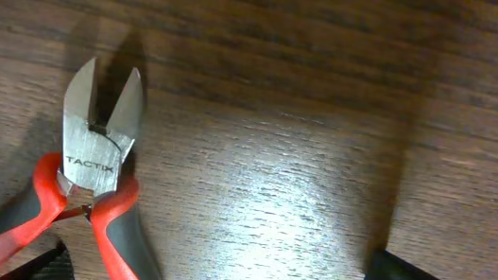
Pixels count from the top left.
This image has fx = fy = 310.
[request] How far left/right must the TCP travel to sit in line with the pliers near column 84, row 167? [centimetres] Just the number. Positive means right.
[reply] -2.9
